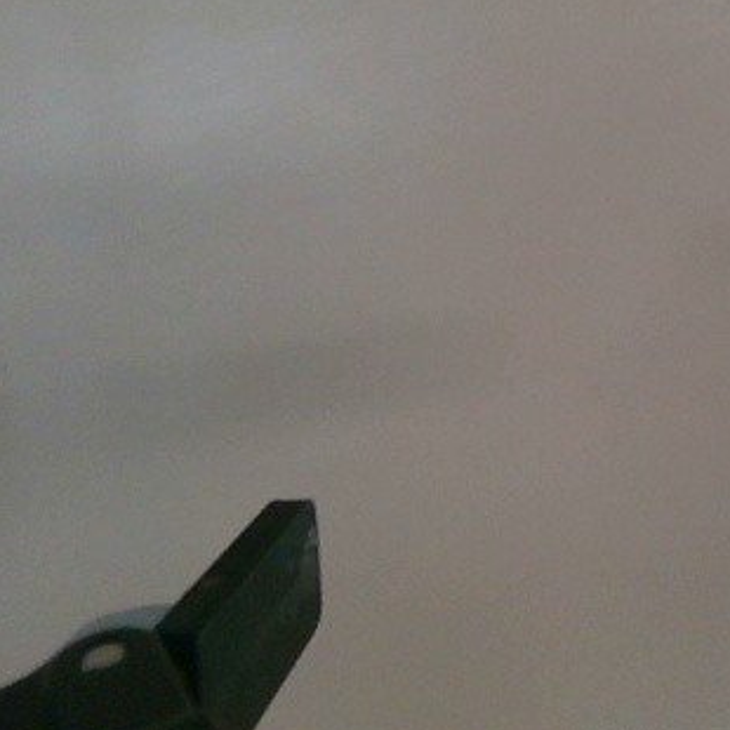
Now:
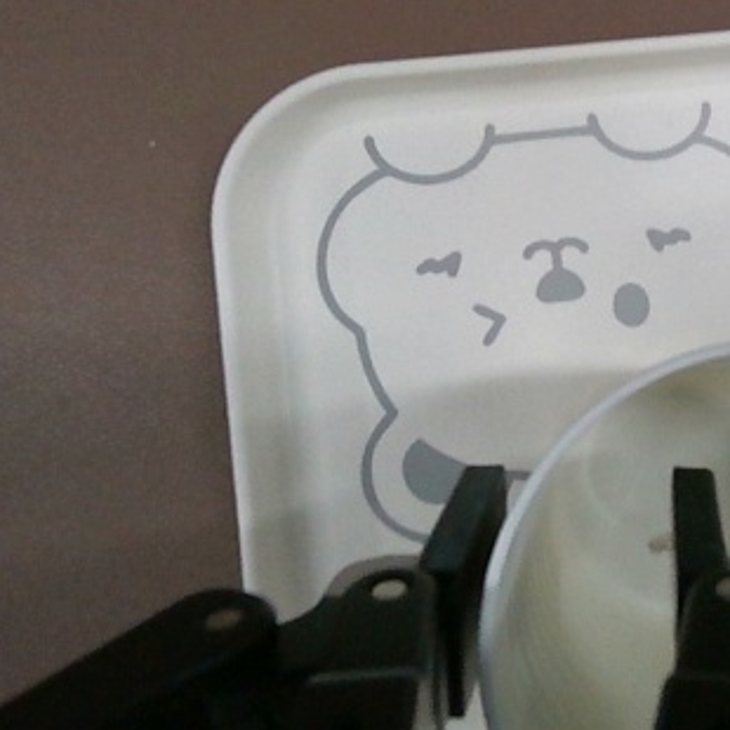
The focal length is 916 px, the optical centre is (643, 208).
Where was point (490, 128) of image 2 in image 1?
out of view
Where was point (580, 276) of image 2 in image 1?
out of view
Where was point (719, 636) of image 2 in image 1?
on the gripper
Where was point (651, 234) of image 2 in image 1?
out of view
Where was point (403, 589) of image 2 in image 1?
on the gripper
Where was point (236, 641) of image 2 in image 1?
on the gripper
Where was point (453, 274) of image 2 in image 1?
out of view
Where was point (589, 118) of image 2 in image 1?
out of view
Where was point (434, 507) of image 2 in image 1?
out of view
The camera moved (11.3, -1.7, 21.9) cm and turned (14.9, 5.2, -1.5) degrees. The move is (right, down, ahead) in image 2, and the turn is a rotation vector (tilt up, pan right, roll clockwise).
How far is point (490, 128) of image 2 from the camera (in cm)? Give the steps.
In image 1: out of view, so can't triangulate
Estimated depth ≈ 20.6 cm
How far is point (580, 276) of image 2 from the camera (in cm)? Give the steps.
In image 1: out of view, so can't triangulate
Estimated depth ≈ 20.6 cm
